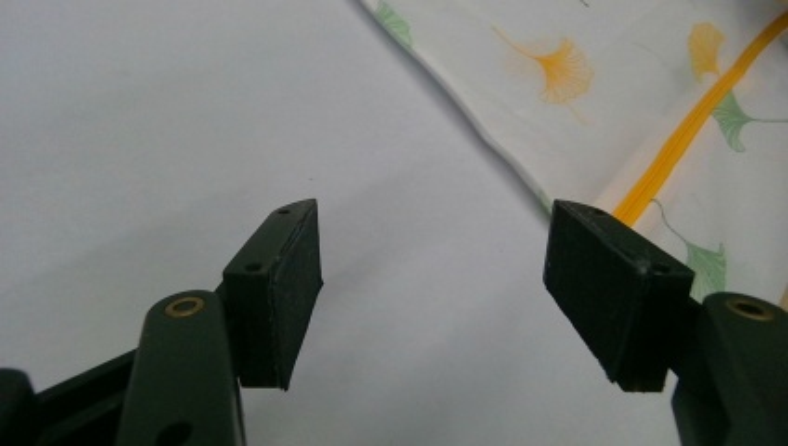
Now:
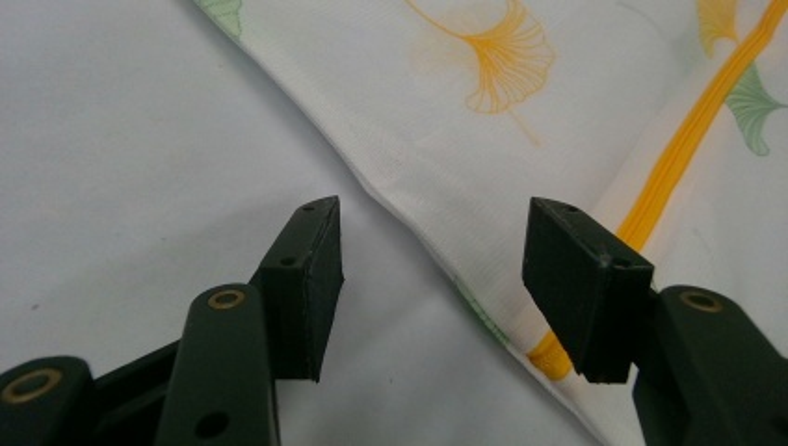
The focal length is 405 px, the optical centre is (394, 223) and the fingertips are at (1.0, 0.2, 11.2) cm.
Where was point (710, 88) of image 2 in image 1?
[700, 103]
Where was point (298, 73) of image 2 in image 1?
[442, 69]
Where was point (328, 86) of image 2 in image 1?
[457, 77]
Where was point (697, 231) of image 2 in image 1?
[692, 194]
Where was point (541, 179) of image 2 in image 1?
[589, 145]
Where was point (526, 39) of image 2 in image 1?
[574, 62]
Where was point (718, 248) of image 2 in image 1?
[707, 206]
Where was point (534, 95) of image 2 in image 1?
[581, 95]
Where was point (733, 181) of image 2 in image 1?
[718, 165]
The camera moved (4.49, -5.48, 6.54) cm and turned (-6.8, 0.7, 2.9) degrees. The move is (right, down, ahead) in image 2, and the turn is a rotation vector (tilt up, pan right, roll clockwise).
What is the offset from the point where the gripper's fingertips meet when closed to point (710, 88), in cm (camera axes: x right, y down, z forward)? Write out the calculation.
Same point in image 1: (700, 103)
Lens distortion: small
Without the rotation = (700, 103) rotated by (6.8, -0.7, -2.9) degrees = (698, 34)
Disparity in y = 34 − 88 = -54 px
Pixels from centre = 34 − 223 = -189 px
Depth = (focal length × move down − pixels from centre × move ahead) / disparity = (405 × (-5.48) − (-189) × 6.54) / (-54) = (-2219.4 − (-1236.06)) / (-54) = -983.34 / (-54) = 18.2 cm
Right of the camera ≈ 14.4 cm
Down from the camera ≈ -6.1 cm
From the fingertips = (right, down, depth) − fingertips = (14.4, -6.1, 18.2) − (1.0, 0.2, 11.2) = (13.4, -6.3, 7.0) cm
Between the fingers? no
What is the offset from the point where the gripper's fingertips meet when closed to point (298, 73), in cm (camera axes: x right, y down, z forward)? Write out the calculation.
Same point in image 1: (442, 69)
Lens distortion: small
Without the rotation = (442, 69) rotated by (6.8, -0.7, -2.9) degrees = (430, 9)
Disparity in x = 430 − 298 = 132 px
Pixels from centre = 430 − 394 = 36 px
Depth = (focal length × move right − pixels from centre × move ahead) / disparity = (405 × 4.49 − 36 × 6.54) / 132 = (1818.45 − 235.44) / 132 = 1583.01 / 132 = 12.0 cm
Right of the camera = (x − centre x) × depth / focal length = (298 − 394) × 12.0 / 405 = -2.8 cm
Down from the camera = (y − centre y) × depth / focal length = (73 − 223) × 12.0 / 405 = -4.4 cm
From the fingertips = (right, down, depth) − fingertips = (-2.8, -4.4, 12.0) − (1.0, 0.2, 11.2) = (-3.8, -4.6, 0.8) cm
Between the fingers? no
